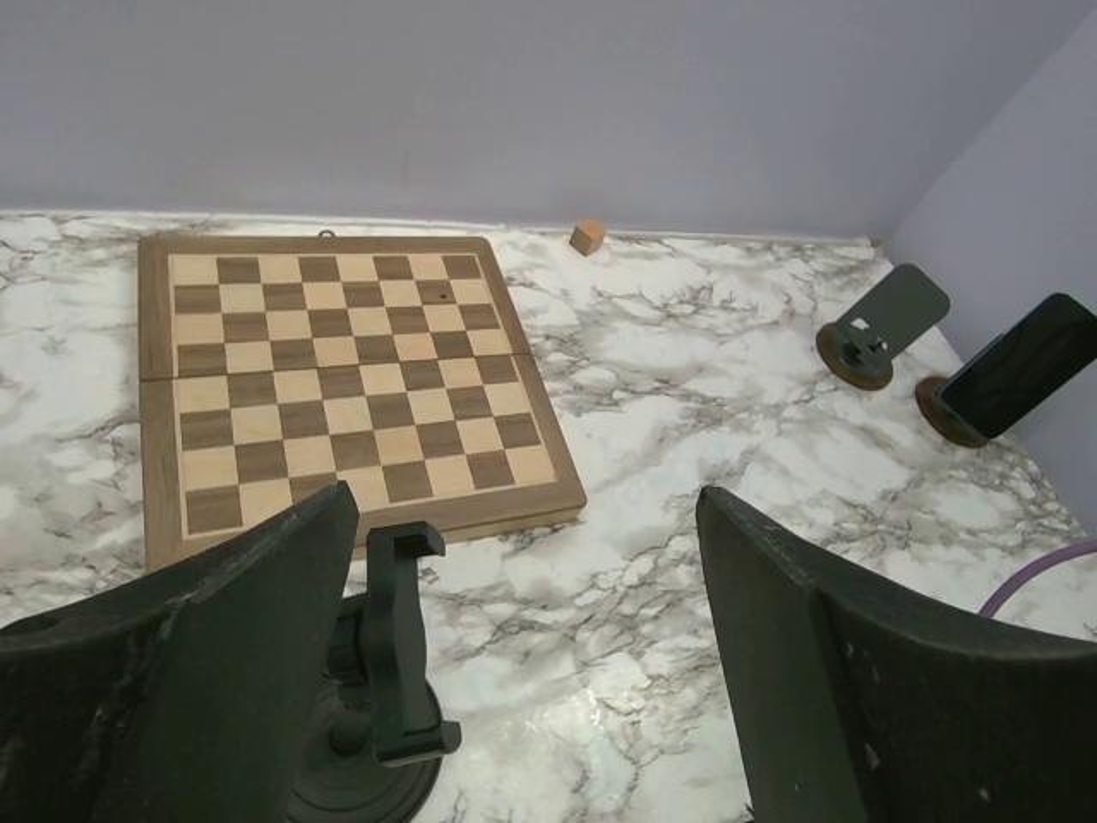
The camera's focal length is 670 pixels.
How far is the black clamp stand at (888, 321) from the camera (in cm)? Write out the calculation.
Real size ≈ 12.8 cm
Endpoints: (836, 375), (930, 280)
Size in pixels = √((930 - 836)² + (375 - 280)²) = 134 px
Depth = focal length × real size / size in pixels = 670 × 12.8 / 134 = 64.0 cm
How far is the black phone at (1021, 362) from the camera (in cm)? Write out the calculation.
Real size ≈ 7.1 cm
Endpoints: (1000, 336), (1047, 395)
Size in pixels = √((1047 - 1000)² + (395 - 336)²) = 75 px
Depth = focal length × real size / size in pixels = 670 × 7.1 / 75 = 63.4 cm
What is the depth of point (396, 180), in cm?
61.9
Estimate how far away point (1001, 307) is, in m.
0.80
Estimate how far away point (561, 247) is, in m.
0.70
